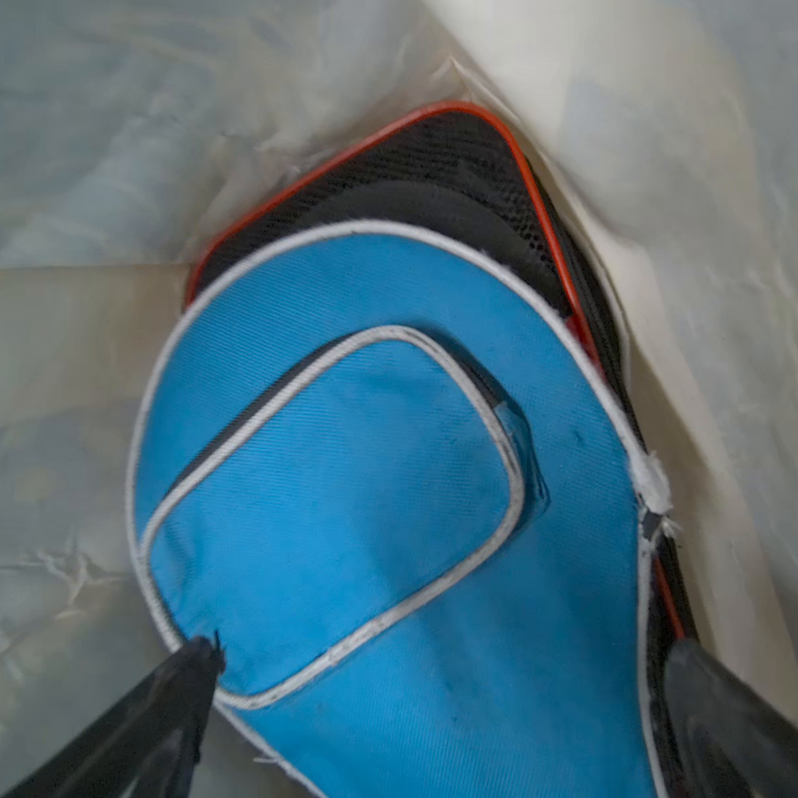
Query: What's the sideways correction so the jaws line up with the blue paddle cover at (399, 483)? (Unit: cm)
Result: From here, 1.3 centimeters left.
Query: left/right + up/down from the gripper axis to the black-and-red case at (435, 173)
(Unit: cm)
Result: Move 0.2 centimeters left and 8.5 centimeters up.
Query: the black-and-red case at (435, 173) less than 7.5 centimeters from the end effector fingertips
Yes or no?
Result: no
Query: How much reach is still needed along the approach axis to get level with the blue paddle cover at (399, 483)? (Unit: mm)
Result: 57 millimeters along the approach axis.
